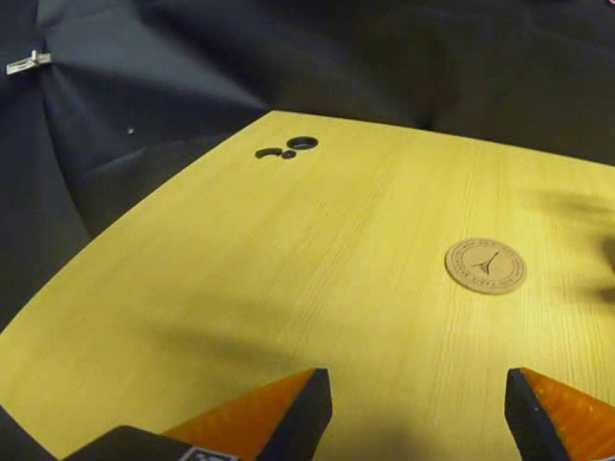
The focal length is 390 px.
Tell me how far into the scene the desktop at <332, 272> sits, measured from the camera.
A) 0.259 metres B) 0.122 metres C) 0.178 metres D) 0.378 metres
D) 0.378 metres
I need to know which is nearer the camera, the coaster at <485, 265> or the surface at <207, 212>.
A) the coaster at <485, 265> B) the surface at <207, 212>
A) the coaster at <485, 265>
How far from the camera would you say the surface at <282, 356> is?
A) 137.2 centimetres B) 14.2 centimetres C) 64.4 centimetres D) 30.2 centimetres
D) 30.2 centimetres
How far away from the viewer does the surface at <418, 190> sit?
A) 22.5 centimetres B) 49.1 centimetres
B) 49.1 centimetres
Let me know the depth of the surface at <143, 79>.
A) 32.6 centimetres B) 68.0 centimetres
B) 68.0 centimetres
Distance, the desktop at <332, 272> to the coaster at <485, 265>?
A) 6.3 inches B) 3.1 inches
A) 6.3 inches
